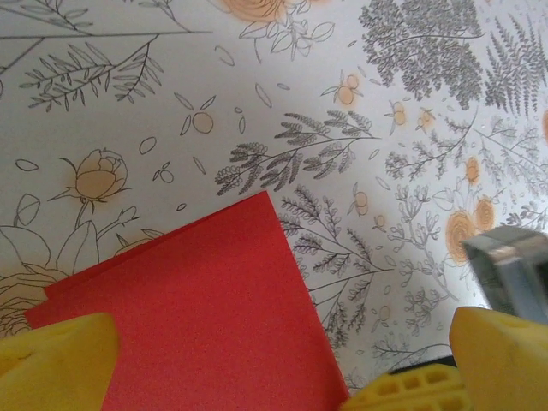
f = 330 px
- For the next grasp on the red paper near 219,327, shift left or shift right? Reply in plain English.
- For the red paper near 219,327, it's left.
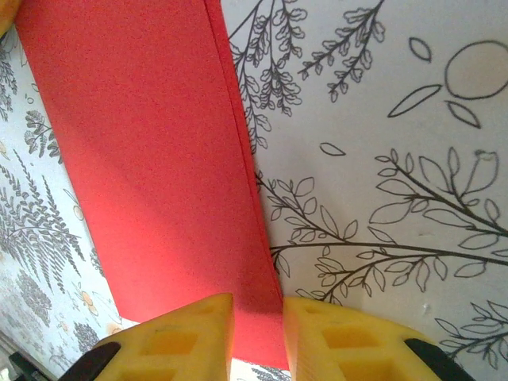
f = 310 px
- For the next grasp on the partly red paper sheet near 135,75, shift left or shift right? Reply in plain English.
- For the partly red paper sheet, it's left.
